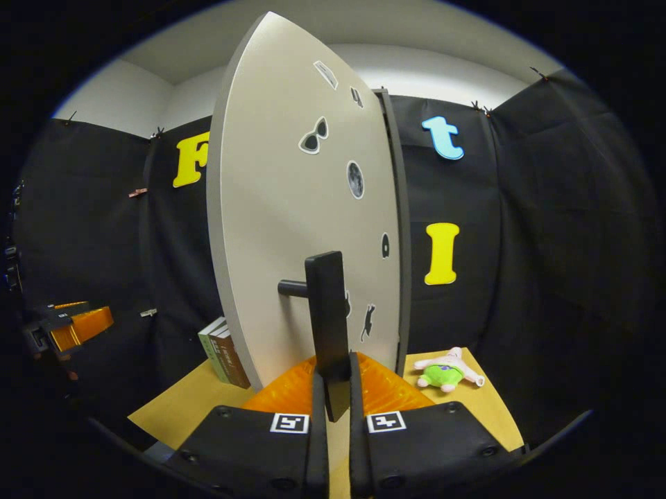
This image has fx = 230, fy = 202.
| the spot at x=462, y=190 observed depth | 0.914 m |
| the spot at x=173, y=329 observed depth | 0.927 m |
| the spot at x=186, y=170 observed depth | 0.899 m |
